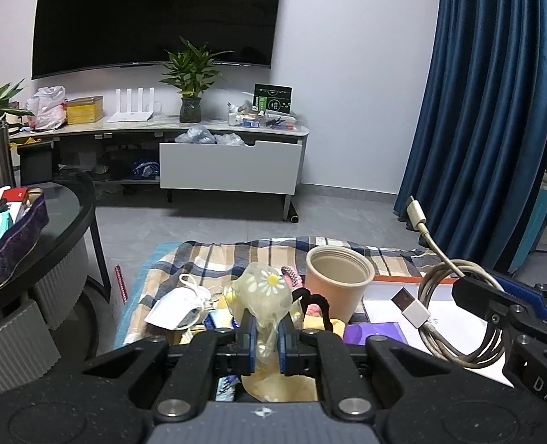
Prompt: Which is at a greater distance from the camera, point x=198, y=113 or the sheer daisy-print hair scrunchie near x=265, y=294?
A) the sheer daisy-print hair scrunchie near x=265, y=294 B) point x=198, y=113
Response: B

Prompt: Quick one: depth of the plaid cloth near x=217, y=257?
A) 0.2 metres B) 0.5 metres
Response: B

Prompt: Please verify whether the lens is less than 0.58 metres from point x=118, y=80.
A) No B) Yes
Response: A

Prompt: Point x=319, y=103 — depth?
A) 1.6 metres B) 2.6 metres
Response: A

